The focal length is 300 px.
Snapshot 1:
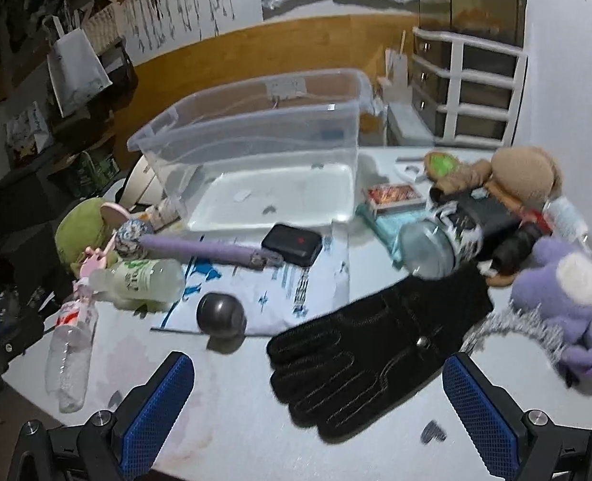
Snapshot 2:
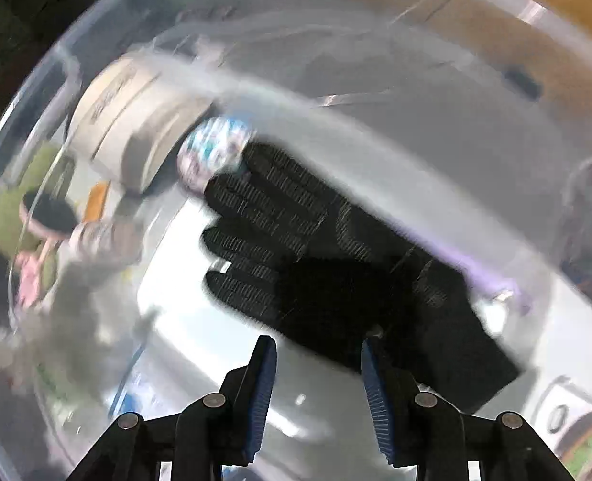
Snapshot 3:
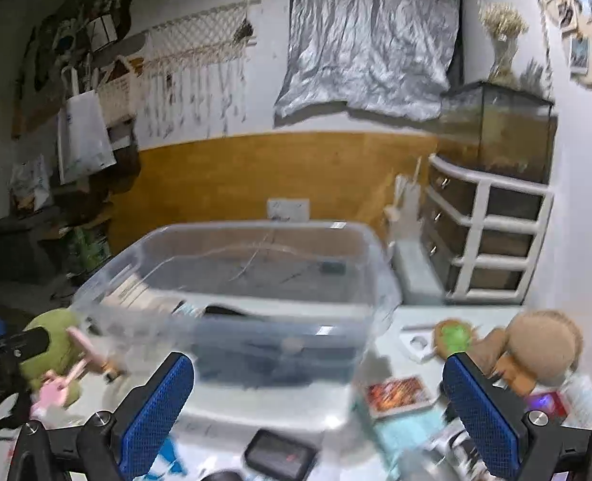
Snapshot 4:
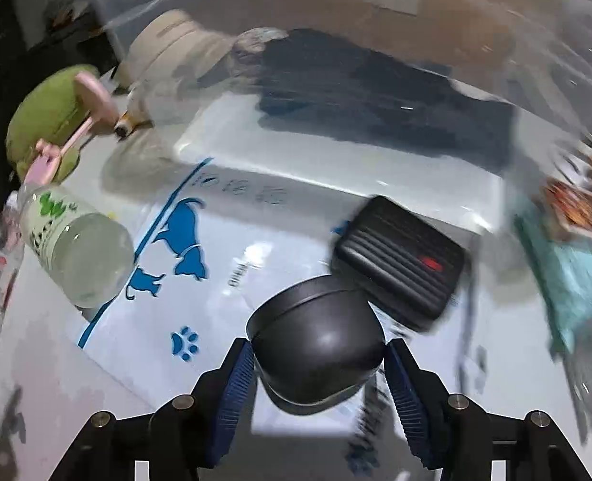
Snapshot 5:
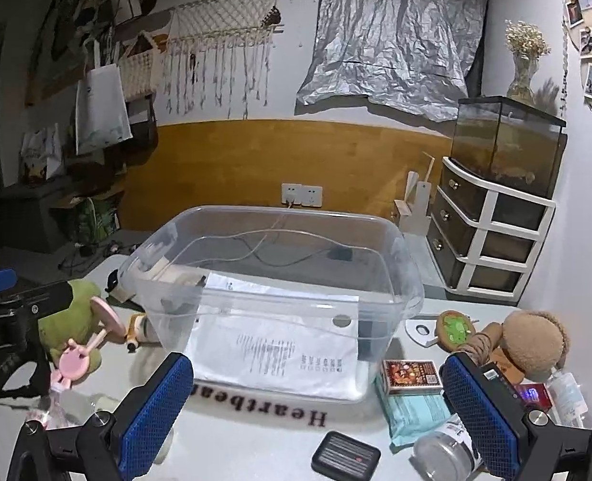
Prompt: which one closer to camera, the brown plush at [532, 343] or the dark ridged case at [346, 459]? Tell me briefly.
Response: The dark ridged case, I think.

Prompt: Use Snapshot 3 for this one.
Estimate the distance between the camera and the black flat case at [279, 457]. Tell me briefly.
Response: Around 10.7 inches.

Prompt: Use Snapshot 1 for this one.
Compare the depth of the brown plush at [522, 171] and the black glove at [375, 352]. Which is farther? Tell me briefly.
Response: That's the brown plush.

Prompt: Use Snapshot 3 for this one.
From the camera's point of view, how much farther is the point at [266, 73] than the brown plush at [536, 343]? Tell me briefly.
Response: The point at [266, 73] sits 26.3 inches further back.

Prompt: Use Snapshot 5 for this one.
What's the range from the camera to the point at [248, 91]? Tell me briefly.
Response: Its depth is about 42.9 inches.

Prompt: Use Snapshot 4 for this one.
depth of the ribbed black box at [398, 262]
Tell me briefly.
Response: 6.2 inches or so.

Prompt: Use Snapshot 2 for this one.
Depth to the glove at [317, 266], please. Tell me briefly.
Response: The camera is 7.8 inches from the glove at [317, 266].

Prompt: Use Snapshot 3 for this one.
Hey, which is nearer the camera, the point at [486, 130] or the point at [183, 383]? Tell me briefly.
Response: That would be the point at [183, 383].

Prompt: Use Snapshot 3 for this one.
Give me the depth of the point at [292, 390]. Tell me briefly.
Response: I'd say 15.4 inches.

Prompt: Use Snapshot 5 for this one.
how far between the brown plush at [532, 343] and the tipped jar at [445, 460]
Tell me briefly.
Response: About 12.1 inches, straight-line.

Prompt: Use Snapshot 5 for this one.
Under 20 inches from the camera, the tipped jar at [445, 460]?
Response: yep

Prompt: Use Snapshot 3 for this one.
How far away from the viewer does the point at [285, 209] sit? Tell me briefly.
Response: It's roughly 46.4 inches from the lens.

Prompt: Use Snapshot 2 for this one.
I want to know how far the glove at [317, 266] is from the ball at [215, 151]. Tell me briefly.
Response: I'd say 4.4 inches.

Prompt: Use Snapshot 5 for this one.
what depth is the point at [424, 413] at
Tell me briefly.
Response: Maybe 12.9 inches.

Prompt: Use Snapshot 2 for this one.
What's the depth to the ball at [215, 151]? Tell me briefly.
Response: Roughly 8.1 inches from the viewpoint.

